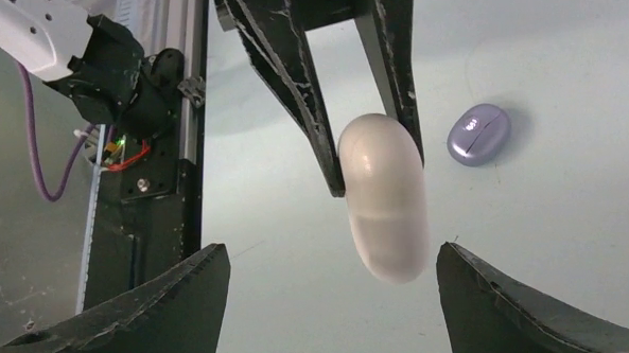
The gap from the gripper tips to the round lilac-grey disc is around 31.7 cm.
